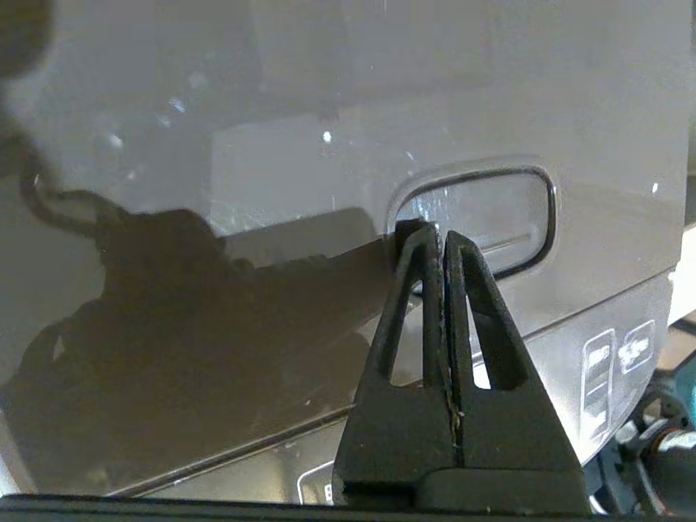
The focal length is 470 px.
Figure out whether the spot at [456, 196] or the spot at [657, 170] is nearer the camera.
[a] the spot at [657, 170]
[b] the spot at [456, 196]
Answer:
[b]
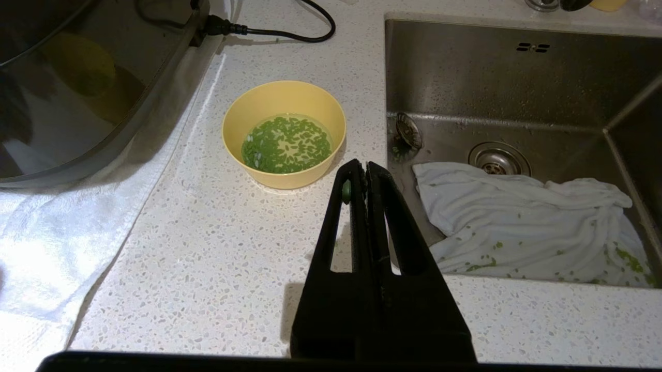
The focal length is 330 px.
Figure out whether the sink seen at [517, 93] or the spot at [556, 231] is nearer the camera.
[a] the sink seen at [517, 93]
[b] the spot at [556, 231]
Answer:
[b]
